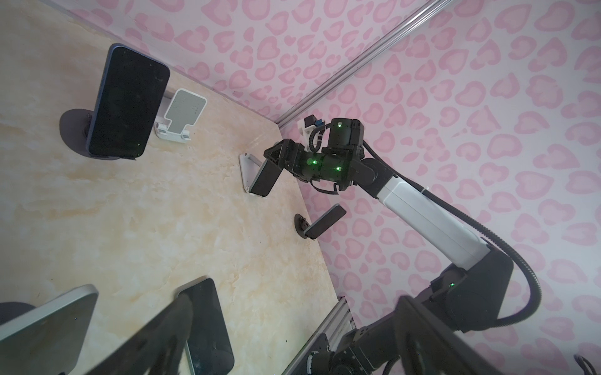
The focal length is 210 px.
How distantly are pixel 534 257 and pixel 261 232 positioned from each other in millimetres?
724

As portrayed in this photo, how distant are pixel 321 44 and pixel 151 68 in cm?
55.8

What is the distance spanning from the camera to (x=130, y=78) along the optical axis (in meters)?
0.272

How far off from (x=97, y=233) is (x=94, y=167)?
0.096 metres

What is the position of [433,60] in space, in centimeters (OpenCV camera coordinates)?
(45.5, -38.3, 67.7)

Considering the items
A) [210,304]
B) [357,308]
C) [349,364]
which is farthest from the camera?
[357,308]

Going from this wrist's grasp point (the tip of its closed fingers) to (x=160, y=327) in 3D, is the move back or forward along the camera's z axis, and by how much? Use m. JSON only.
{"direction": "back", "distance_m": 0.021}

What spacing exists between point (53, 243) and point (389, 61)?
937 mm

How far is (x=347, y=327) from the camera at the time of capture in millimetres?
728

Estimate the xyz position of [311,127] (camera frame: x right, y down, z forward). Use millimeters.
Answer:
(46, -136, 512)

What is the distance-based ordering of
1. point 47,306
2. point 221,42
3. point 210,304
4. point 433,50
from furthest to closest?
point 433,50 → point 221,42 → point 210,304 → point 47,306

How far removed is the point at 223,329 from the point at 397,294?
2.006ft

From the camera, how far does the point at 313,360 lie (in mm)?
487

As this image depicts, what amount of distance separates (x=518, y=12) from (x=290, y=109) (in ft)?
2.357

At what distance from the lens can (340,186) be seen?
443 mm

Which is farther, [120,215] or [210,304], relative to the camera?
[210,304]

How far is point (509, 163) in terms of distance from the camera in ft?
1.905

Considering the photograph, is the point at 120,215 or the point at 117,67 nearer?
the point at 117,67

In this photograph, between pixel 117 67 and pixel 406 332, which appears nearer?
pixel 406 332

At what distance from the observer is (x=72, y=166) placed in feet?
0.973

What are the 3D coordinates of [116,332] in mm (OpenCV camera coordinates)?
(-223, 173, 268)

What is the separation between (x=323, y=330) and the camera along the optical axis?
0.609m

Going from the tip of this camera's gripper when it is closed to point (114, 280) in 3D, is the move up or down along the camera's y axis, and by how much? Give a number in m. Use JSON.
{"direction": "down", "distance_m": 0.067}

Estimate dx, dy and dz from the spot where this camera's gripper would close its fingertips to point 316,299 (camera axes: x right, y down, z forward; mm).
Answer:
(74, 271, 551)

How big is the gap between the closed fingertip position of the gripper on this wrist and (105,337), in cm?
30.7

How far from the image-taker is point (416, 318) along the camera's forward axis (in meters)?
0.080

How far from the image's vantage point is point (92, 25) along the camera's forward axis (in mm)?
417
